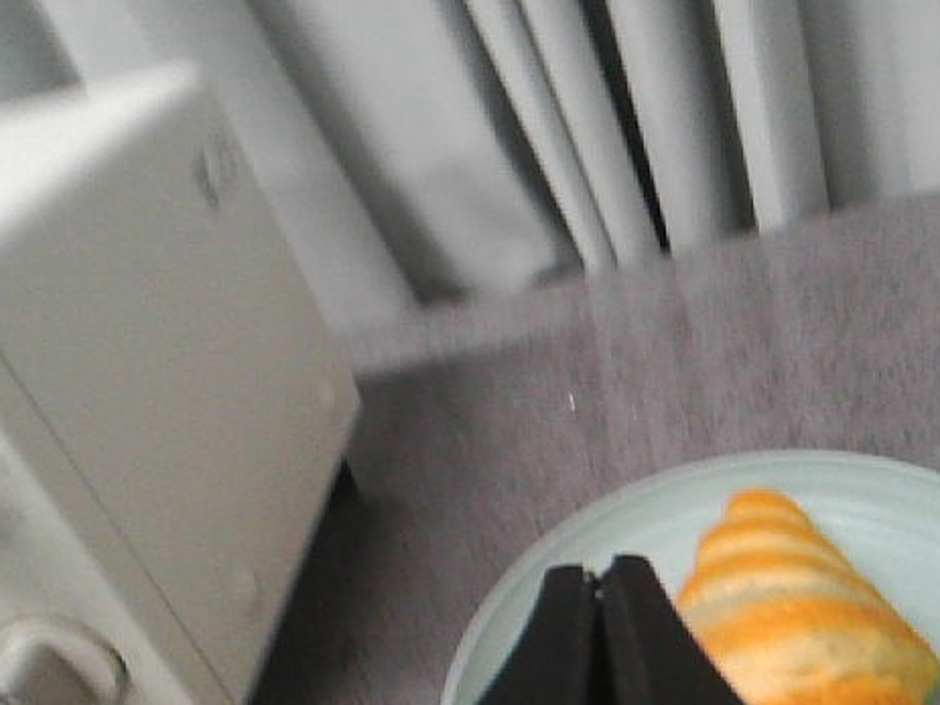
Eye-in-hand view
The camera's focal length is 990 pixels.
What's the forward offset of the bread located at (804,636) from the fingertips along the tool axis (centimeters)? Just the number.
13.9
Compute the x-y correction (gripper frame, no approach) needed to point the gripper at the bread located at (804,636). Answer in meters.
0.059 to the right, 0.100 down
